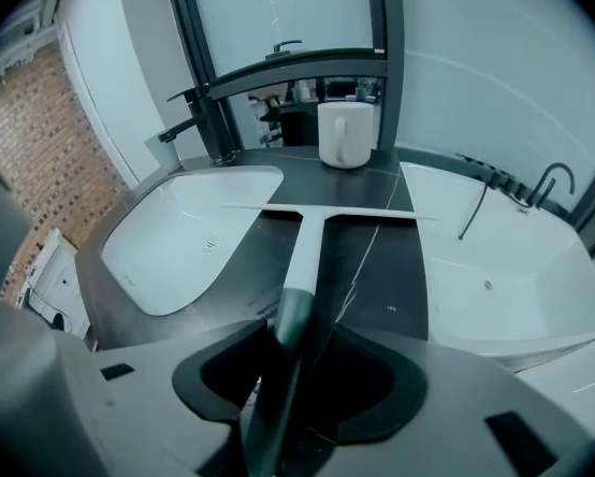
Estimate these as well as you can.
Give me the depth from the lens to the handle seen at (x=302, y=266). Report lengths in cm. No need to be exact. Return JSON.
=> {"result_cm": 11}
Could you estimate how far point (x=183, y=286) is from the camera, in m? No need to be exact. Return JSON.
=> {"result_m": 0.15}
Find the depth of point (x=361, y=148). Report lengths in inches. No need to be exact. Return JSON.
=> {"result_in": 8}
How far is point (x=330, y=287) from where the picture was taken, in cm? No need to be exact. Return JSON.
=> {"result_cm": 12}
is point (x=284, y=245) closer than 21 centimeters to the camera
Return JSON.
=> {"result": true}
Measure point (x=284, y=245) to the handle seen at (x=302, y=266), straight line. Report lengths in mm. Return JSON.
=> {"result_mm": 48}
